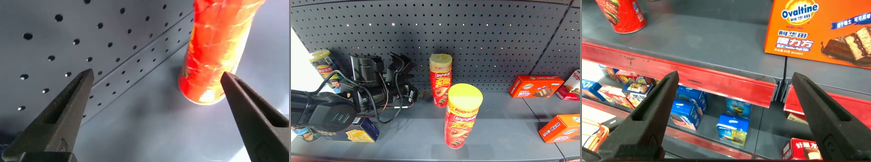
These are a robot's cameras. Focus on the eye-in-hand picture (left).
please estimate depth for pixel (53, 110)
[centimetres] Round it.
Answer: 8 cm
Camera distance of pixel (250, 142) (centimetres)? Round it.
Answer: 9 cm
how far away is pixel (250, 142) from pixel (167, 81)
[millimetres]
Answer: 160 mm
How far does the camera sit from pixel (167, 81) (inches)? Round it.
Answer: 10 in
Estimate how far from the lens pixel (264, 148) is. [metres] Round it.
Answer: 0.08 m
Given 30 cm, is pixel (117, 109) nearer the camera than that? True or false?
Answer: True
